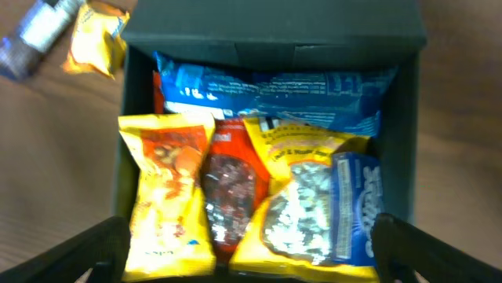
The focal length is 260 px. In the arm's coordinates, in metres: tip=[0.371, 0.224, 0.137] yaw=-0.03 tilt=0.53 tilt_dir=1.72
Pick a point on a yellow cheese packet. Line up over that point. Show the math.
Yellow cheese packet: at (96, 53)
Spot straight below the gripper: (263, 197)
Offset right in the picture ~ -0.156 m
Offset up in the picture ~ 0.127 m
Picture right, in the arm's axes = (cos(yaw), sin(yaw)) = (cos(-0.03), sin(-0.03)) = (1.000, -0.030)
Picture up, in the arm's axes = (-sin(yaw), cos(yaw)) = (0.030, 1.000)
Move = offset right * picture right + offset up * picture up = -0.156 * (1.000, -0.030) + 0.127 * (0.030, 1.000) = (-0.152, 0.132) m
Target = tip + move = (0.371, 0.224) + (-0.152, 0.132) = (0.219, 0.356) m
Distance to move = sqrt((-0.152)**2 + 0.132**2) = 0.201 m
Lined up already (within 0.02 m)? 0.201 >= 0.02, so no
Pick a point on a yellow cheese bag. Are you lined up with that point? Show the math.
Yellow cheese bag: at (166, 138)
Spot straight below the gripper: (263, 197)
Offset right in the picture ~ -0.064 m
Offset up in the picture ~ 0.043 m
Picture right, in the arm's axes = (cos(yaw), sin(yaw)) = (cos(-0.03), sin(-0.03)) = (1.000, -0.030)
Picture up, in the arm's axes = (-sin(yaw), cos(yaw)) = (0.030, 1.000)
Move = offset right * picture right + offset up * picture up = -0.064 * (1.000, -0.030) + 0.043 * (0.030, 1.000) = (-0.063, 0.045) m
Target = tip + move = (0.371, 0.224) + (-0.063, 0.045) = (0.308, 0.269) m
Distance to move = sqrt((-0.063)**2 + 0.045**2) = 0.077 m
Lined up (within 0.02 m)? 0.077 >= 0.02, so no
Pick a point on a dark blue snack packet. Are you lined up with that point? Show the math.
Dark blue snack packet: at (328, 99)
Spot straight below the gripper: (263, 197)
Offset right in the picture ~ 0.046 m
Offset up in the picture ~ 0.070 m
Picture right, in the arm's axes = (cos(yaw), sin(yaw)) = (cos(-0.03), sin(-0.03)) = (1.000, -0.030)
Picture up, in the arm's axes = (-sin(yaw), cos(yaw)) = (0.030, 1.000)
Move = offset right * picture right + offset up * picture up = 0.046 * (1.000, -0.030) + 0.070 * (0.030, 1.000) = (0.048, 0.069) m
Target = tip + move = (0.371, 0.224) + (0.048, 0.069) = (0.419, 0.293) m
Distance to move = sqrt(0.048**2 + 0.069**2) = 0.084 m
Lined up (within 0.02 m)? 0.084 >= 0.02, so no
